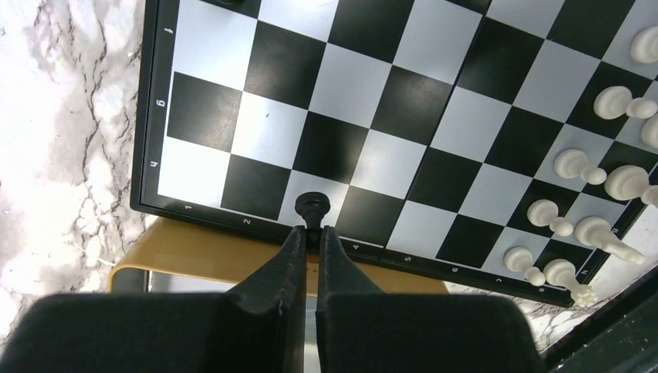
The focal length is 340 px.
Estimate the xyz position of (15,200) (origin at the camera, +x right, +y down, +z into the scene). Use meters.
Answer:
(-0.182, 0.006, 0.191)

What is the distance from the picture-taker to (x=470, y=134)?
172mm

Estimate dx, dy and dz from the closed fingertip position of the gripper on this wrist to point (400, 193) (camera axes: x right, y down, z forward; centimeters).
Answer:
(4.5, -1.7, 3.4)

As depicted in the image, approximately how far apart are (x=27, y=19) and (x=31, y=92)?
0.113 feet

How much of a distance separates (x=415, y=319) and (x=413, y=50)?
0.147 meters

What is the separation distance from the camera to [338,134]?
0.168 meters

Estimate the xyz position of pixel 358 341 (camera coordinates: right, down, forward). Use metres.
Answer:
(0.002, 0.014, 0.031)

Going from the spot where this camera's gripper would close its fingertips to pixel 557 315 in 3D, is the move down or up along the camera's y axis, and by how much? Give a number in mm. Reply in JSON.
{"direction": "down", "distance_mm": 75}

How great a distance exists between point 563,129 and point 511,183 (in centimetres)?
3.7

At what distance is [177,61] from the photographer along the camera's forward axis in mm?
150

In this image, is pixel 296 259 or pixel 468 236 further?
pixel 468 236

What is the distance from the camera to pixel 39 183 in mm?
187

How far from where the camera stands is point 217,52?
15.0 cm

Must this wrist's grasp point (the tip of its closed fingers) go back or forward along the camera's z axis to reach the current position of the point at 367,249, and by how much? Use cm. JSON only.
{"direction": "forward", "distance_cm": 4.8}

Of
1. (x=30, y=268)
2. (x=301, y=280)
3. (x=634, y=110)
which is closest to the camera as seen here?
(x=301, y=280)

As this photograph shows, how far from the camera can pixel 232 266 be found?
0.167 meters

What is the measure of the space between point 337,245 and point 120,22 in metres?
0.148

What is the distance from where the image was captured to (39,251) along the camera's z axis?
0.205 m

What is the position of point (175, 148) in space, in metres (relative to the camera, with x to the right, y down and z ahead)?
(-0.078, -0.021, 0.167)

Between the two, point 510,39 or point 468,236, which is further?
point 468,236

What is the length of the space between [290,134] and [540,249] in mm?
165

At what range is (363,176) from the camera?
0.585 ft

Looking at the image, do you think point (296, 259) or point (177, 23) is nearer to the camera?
point (296, 259)

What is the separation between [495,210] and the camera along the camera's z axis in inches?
7.52

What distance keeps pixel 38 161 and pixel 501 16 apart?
0.248 metres

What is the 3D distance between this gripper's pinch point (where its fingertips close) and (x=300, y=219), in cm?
4.0

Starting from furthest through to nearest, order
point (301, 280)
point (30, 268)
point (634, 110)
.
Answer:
1. point (30, 268)
2. point (634, 110)
3. point (301, 280)
